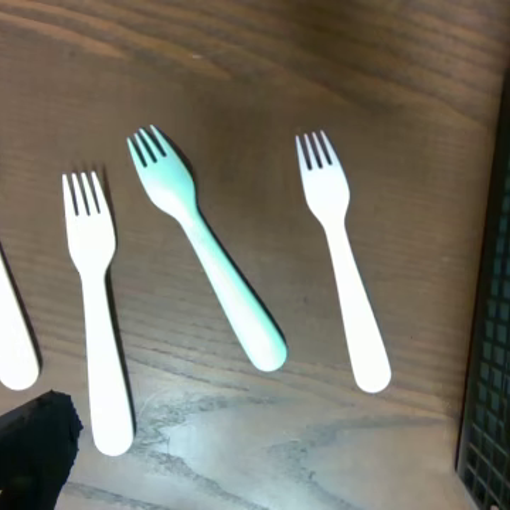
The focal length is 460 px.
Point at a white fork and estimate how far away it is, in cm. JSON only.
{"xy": [89, 224], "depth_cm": 26.2}
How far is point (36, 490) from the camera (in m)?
0.08
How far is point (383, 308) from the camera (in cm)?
28.0
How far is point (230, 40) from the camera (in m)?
0.27
